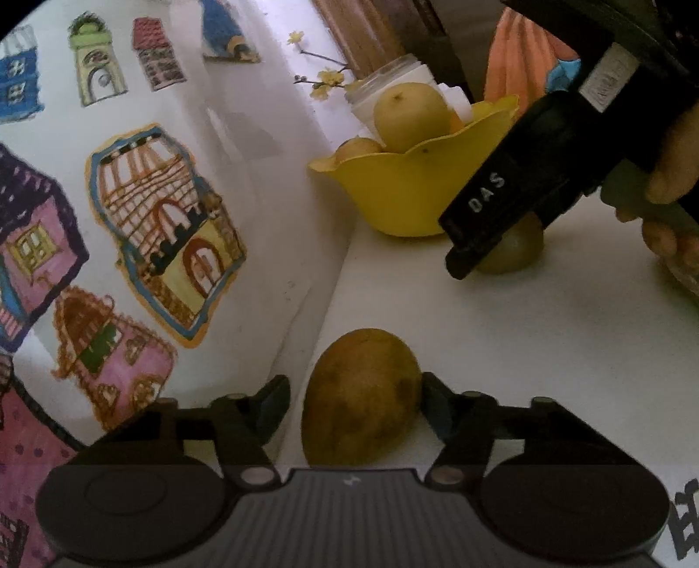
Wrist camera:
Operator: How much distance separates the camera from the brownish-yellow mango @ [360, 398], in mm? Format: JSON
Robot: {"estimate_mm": 120}
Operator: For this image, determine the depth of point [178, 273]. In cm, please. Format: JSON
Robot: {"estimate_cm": 13.1}
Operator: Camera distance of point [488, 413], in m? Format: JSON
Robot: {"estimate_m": 0.086}
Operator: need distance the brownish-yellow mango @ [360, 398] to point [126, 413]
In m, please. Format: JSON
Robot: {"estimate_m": 0.088}
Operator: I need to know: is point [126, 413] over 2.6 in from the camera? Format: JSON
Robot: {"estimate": true}
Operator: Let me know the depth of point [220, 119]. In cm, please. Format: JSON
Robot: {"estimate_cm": 18.5}
